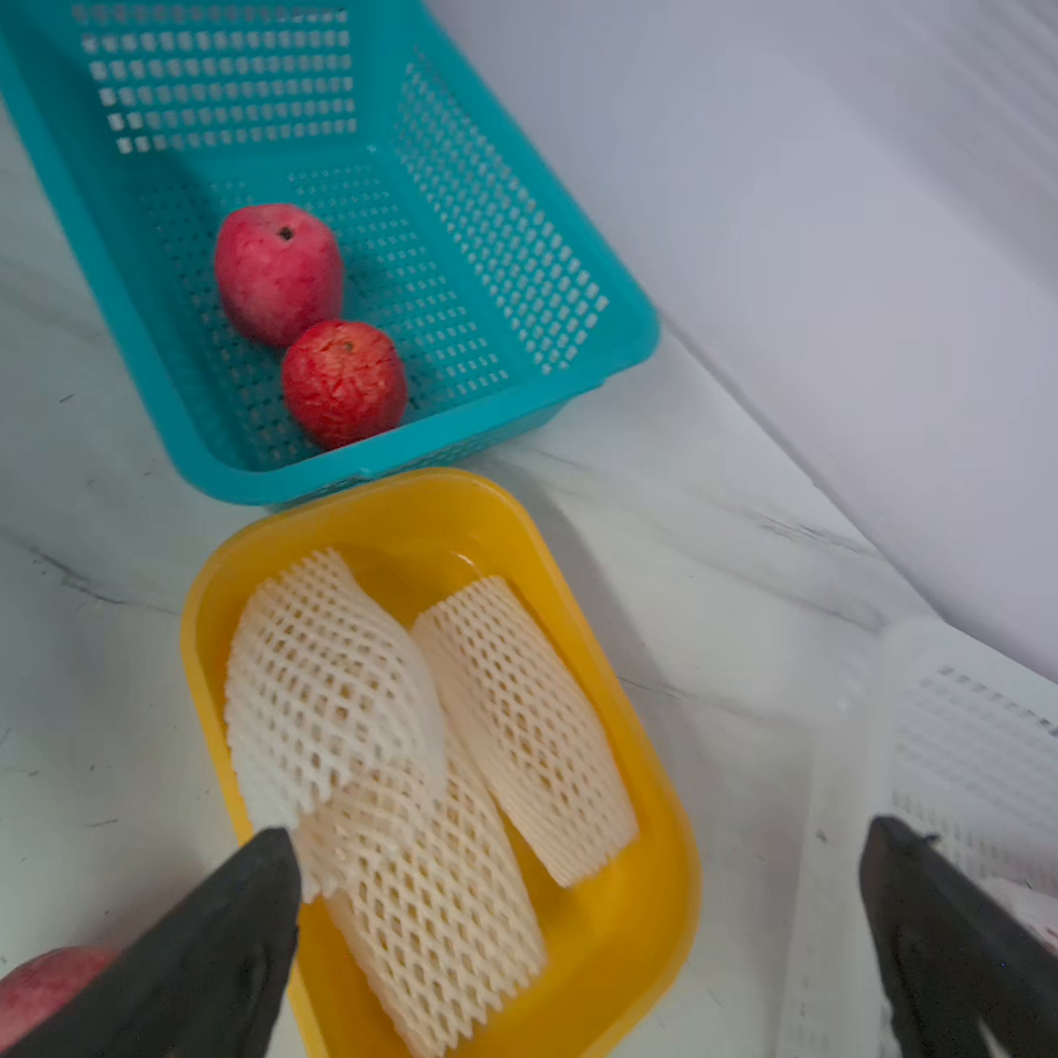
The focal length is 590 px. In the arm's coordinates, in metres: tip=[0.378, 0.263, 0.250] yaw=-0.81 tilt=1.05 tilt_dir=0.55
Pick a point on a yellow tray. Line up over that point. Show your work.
Yellow tray: at (428, 531)
Spot straight below the gripper: (428, 884)
Gap right in the image ≈ -0.019 m
Gap up in the image ≈ 0.166 m
Image right, in the arm's axes = (cos(yaw), sin(yaw)) = (cos(-0.81), sin(-0.81)) = (0.689, -0.724)
Image up, in the arm's axes = (-sin(yaw), cos(yaw)) = (0.724, 0.689)
Move = gap right × image right + gap up × image up = -0.019 × (0.689, -0.724) + 0.166 × (0.724, 0.689) = (0.107, 0.128) m
New position = tip + move = (0.378, 0.263) + (0.107, 0.128) = (0.485, 0.391) m
Distance to move = √(0.107² + 0.128²) = 0.167 m
Lined up before the move (within 0.02 m)? 0.167 ≥ 0.02, so no
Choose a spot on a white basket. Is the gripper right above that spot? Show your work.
White basket: at (1056, 799)
Spot straight below the gripper: (428, 884)
Gap right in the image ≈ 0.387 m
Gap up in the image ≈ 0.048 m
Image right, in the arm's axes = (cos(yaw), sin(yaw)) = (cos(-0.81), sin(-0.81)) = (0.689, -0.724)
Image up, in the arm's axes = (-sin(yaw), cos(yaw)) = (0.724, 0.689)
Move = gap right × image right + gap up × image up = 0.387 × (0.689, -0.724) + 0.048 × (0.724, 0.689) = (0.301, -0.247) m
New position = tip + move = (0.378, 0.263) + (0.301, -0.247) = (0.679, 0.016) m
Distance to move = √(0.301² + (-0.247)²) = 0.389 m
Lined up (within 0.02 m)? 0.389 ≥ 0.02, so no
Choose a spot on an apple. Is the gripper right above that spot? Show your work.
Apple: at (275, 248)
Spot straight below the gripper: (428, 884)
Gap right in the image ≈ -0.127 m
Gap up in the image ≈ 0.286 m
Image right, in the arm's axes = (cos(yaw), sin(yaw)) = (cos(-0.81), sin(-0.81)) = (0.689, -0.724)
Image up, in the arm's axes = (-sin(yaw), cos(yaw)) = (0.724, 0.689)
Move = gap right × image right + gap up × image up = -0.127 × (0.689, -0.724) + 0.286 × (0.724, 0.689) = (0.120, 0.289) m
New position = tip + move = (0.378, 0.263) + (0.120, 0.289) = (0.498, 0.552) m
Distance to move = √(0.120² + 0.289²) = 0.313 m
Lined up (within 0.02 m)? 0.313 ≥ 0.02, so no
